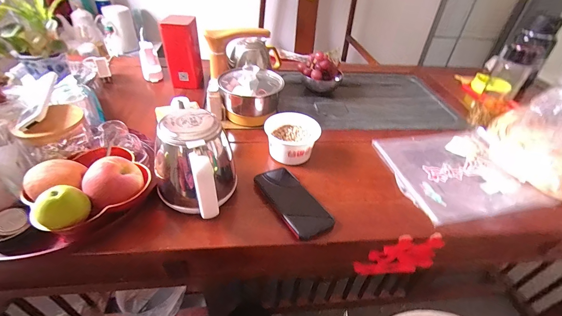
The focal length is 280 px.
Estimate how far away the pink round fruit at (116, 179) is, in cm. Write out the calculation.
Edges: (84, 193), (137, 166)
Actual size ≈ 9.5 cm
Size in pixels = √((137 − 84)² + (193 − 166)²) = 59 px
Distance = focal length × actual size ÷ size in pixels = 280 × 9.5 ÷ 59 = 45.1 cm
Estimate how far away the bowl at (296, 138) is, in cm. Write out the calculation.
Edges: (264, 130), (321, 130)
Actual size ≈ 12.8 cm
Size in pixels = 321 − 264 = 57 px
Distance = focal length × actual size ÷ size in pixels = 280 × 12.8 ÷ 57 = 62.9 cm
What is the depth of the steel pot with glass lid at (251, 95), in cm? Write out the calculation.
Edges: (218, 84), (284, 84)
Actual size ≈ 17.1 cm
Size in pixels = 284 − 218 = 66 px
Distance = focal length × actual size ÷ size in pixels = 280 × 17.1 ÷ 66 = 72.5 cm
